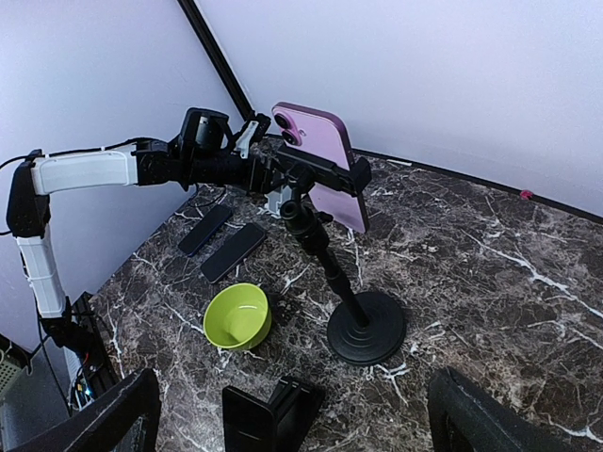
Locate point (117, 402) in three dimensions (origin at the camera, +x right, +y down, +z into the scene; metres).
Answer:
(-0.047, 0.047, 0.069)

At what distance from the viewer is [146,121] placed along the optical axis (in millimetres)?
776

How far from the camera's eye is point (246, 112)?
3.124 ft

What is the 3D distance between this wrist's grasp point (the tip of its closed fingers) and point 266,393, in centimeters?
37.6

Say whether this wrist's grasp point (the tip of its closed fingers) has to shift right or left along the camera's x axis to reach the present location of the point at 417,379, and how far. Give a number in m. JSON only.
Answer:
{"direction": "right", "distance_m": 0.157}

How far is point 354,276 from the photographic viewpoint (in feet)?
1.65

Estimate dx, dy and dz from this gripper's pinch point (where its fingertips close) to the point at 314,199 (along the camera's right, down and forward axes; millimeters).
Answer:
(22, -81, 247)

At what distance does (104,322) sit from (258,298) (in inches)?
17.46

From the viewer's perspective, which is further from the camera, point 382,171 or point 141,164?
point 382,171

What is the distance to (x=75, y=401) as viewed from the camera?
518 millimetres

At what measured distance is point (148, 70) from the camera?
2.391 feet

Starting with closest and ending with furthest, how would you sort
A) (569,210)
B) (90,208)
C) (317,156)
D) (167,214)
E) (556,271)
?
(317,156) < (556,271) < (569,210) < (90,208) < (167,214)

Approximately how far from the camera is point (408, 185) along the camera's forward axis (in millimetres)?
587

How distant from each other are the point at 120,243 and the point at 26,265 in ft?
1.25

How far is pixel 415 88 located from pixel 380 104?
99mm

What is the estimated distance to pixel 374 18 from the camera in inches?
18.14

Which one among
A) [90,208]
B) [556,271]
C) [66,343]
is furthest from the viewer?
[90,208]

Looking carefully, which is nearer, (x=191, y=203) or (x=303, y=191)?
(x=303, y=191)

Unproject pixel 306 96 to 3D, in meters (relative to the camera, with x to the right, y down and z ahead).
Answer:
(0.034, -0.316, 0.741)

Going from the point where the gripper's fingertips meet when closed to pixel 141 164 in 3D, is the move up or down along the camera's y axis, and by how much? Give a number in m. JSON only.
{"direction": "up", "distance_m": 0.149}

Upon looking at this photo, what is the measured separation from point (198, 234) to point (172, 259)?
8.4cm

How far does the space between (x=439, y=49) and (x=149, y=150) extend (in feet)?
1.60

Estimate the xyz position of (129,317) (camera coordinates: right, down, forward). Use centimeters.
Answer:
(-36.2, 20.2, 63.5)

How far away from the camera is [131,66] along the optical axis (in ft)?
2.28

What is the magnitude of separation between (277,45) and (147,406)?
0.75 meters

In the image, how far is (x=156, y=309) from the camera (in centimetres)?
62.1
